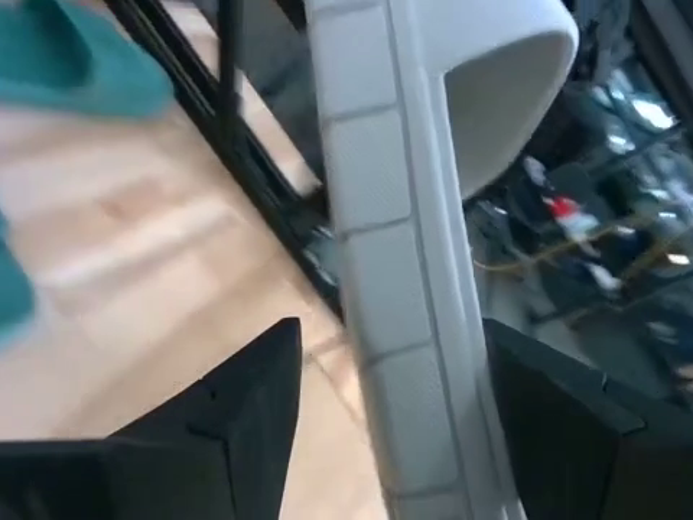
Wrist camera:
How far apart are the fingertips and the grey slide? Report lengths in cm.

4.9 centimetres.

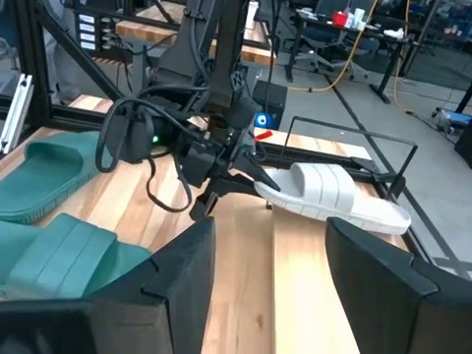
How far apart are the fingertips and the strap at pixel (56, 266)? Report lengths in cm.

32.5 centimetres.

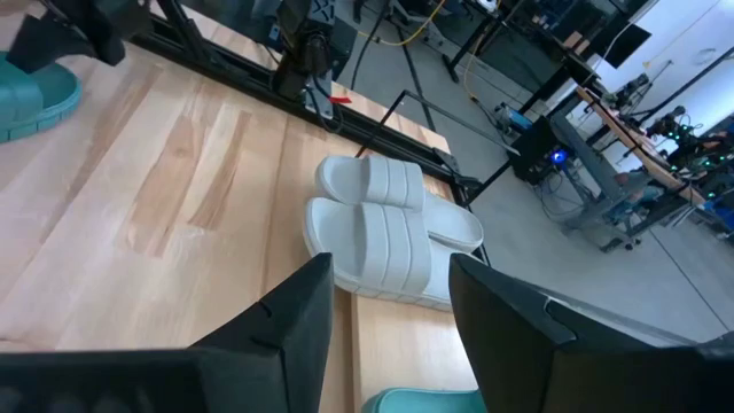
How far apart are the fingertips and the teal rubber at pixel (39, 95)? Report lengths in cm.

41.5 centimetres.

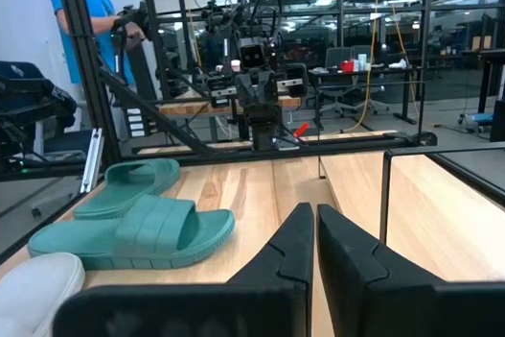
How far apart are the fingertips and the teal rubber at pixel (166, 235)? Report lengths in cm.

32.2 centimetres.

